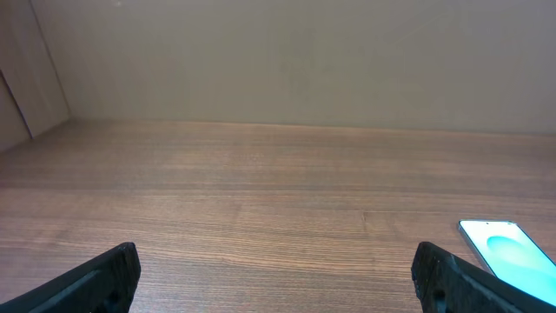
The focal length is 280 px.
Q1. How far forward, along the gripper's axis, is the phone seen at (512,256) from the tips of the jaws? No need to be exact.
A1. 15 cm from the fingertips.

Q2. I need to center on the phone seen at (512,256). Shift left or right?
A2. The answer is right.

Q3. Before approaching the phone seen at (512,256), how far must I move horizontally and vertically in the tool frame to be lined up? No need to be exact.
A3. Move the gripper 25 cm to the right and 15 cm down.

